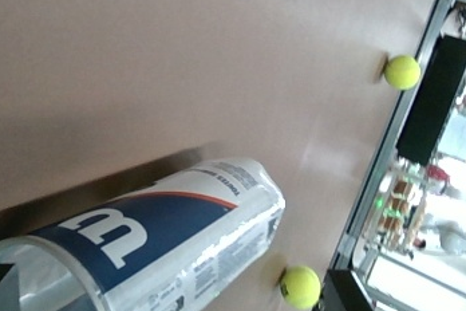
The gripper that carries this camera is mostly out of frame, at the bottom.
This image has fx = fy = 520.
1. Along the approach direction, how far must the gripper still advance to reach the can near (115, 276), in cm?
3.1 centimeters.
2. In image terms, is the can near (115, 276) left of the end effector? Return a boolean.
True
